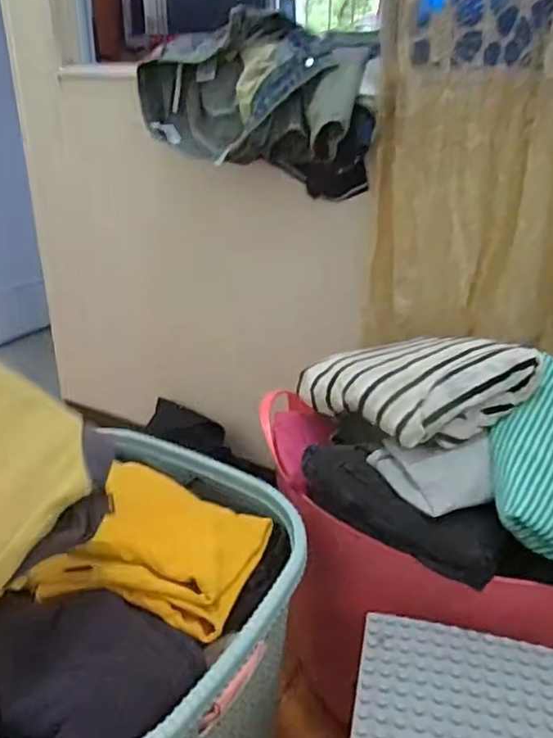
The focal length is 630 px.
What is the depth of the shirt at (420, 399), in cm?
76.4
